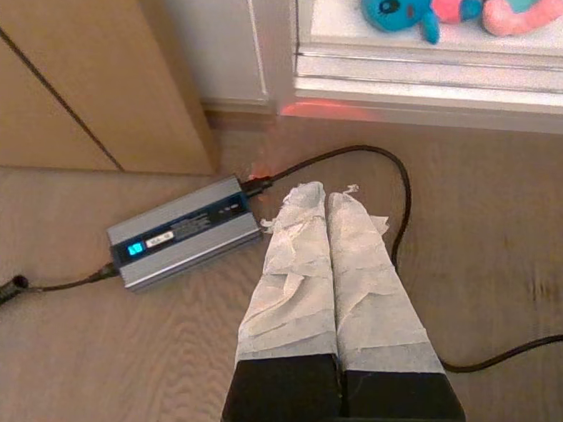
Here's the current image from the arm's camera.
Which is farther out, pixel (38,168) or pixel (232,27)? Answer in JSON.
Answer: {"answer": "pixel (38,168)"}
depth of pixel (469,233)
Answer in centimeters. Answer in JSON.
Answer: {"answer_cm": 75.3}
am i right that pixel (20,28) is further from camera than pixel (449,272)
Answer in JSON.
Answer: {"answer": false}
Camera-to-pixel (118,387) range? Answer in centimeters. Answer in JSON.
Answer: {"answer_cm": 69.4}
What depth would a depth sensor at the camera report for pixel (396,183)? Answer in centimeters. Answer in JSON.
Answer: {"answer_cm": 78.8}
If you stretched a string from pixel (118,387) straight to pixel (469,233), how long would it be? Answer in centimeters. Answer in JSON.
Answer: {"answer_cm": 59.9}
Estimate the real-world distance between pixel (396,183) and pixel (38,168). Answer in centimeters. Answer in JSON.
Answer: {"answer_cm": 62.5}
